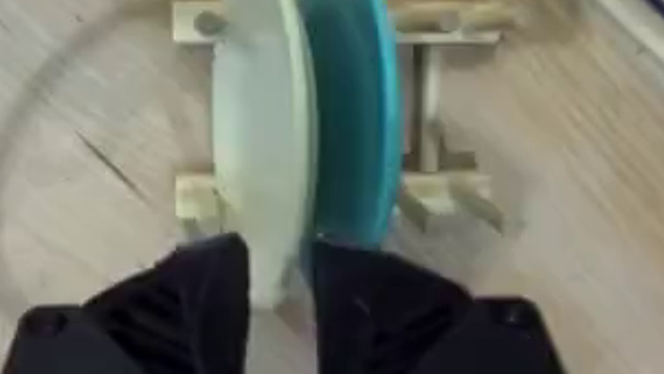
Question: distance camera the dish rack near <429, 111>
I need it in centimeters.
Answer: about 32.8 cm

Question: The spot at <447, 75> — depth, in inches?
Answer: about 13.1 in

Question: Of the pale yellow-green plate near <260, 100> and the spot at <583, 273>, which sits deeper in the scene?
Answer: the spot at <583, 273>

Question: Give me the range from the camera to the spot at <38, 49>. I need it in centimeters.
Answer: about 30.5 cm

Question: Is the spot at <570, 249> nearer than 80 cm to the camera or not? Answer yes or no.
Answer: yes

